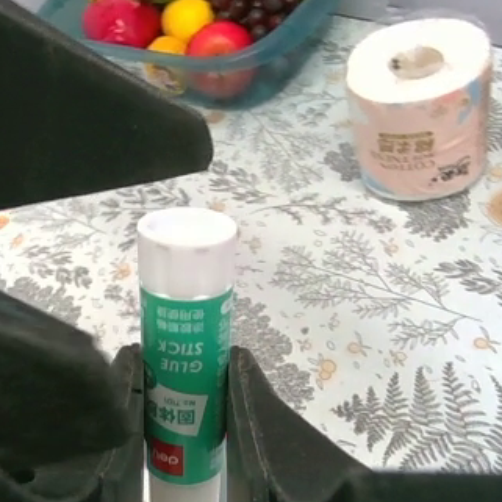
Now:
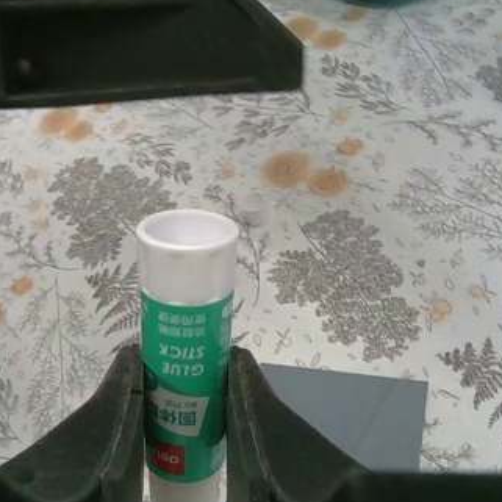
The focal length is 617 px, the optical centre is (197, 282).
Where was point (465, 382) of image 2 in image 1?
[357, 429]
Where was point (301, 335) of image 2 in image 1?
hidden
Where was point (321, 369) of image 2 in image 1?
hidden
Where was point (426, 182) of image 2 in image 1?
[298, 258]
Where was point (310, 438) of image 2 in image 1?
on the gripper
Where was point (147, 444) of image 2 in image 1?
on the gripper
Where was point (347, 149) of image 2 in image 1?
hidden
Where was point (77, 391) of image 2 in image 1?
out of view
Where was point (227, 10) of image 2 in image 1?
moved
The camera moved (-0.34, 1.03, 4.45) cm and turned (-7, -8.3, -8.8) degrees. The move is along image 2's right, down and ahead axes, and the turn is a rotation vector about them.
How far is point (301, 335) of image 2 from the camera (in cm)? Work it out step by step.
Match in image 1: hidden, so can't triangulate
Estimated depth ≈ 42.5 cm
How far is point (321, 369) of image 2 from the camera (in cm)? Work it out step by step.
Match in image 1: hidden, so can't triangulate
Estimated depth ≈ 40.6 cm
